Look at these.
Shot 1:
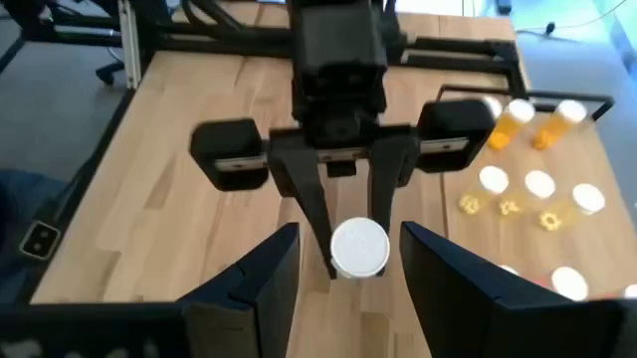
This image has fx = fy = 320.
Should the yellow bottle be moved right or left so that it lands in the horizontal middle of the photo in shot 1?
Left
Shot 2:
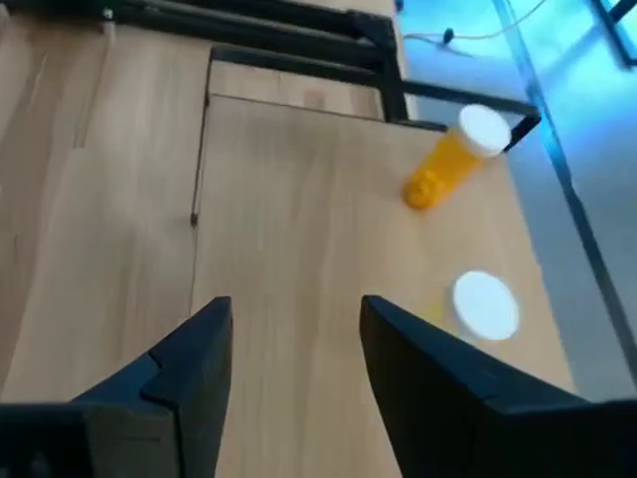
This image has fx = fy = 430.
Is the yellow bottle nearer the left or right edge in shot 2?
Right
